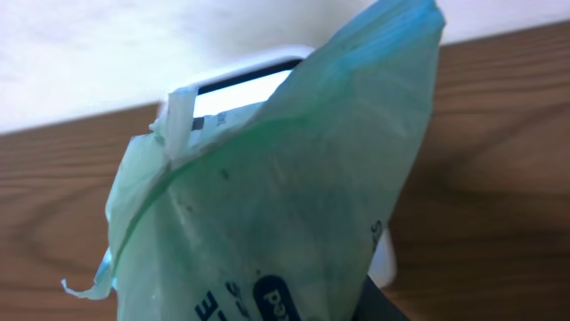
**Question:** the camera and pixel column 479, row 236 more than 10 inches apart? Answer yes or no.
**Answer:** No

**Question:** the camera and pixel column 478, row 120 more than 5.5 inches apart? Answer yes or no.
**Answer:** Yes

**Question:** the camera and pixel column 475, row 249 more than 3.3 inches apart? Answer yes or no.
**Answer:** Yes

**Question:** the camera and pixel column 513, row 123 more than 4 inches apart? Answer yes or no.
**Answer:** Yes

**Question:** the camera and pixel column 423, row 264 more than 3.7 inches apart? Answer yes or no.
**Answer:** Yes

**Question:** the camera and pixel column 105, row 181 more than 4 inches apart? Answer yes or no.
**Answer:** Yes

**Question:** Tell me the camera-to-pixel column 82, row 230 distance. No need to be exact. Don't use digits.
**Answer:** Nine inches

